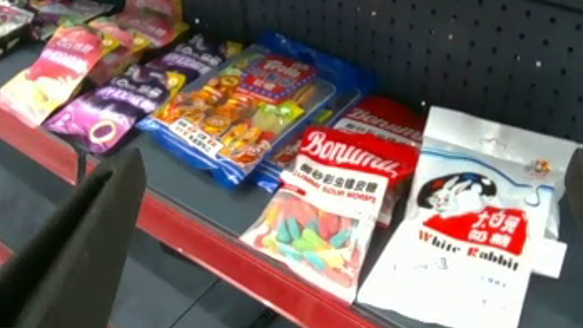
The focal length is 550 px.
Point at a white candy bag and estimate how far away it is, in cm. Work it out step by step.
Position in the image: (470, 245)
Opposite edges: (409, 204), (562, 252)
Apparent size = √((562 - 409)² + (252 - 204)²) = 160 px
Physical size ≈ 14.1 cm
Depth = focal length × physical size / apparent size = 550 × 14.1 / 160 = 48.5 cm
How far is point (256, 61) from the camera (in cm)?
69.5
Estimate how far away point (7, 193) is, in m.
1.172
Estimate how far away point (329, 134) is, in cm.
58.7
